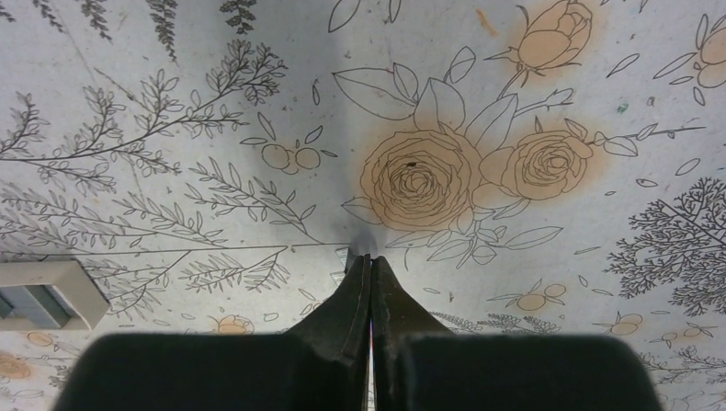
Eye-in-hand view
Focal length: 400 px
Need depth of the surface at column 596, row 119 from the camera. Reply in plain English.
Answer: In this image, the depth of the surface at column 596, row 119 is roughly 5 in.
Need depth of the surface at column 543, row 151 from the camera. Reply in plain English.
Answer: In this image, the depth of the surface at column 543, row 151 is roughly 5 in.
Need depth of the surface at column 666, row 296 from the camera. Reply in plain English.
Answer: In this image, the depth of the surface at column 666, row 296 is roughly 6 in.
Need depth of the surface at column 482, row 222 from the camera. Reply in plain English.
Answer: In this image, the depth of the surface at column 482, row 222 is roughly 6 in.
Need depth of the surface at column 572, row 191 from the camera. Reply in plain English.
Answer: In this image, the depth of the surface at column 572, row 191 is roughly 5 in.
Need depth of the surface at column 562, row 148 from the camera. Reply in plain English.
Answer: In this image, the depth of the surface at column 562, row 148 is roughly 5 in.
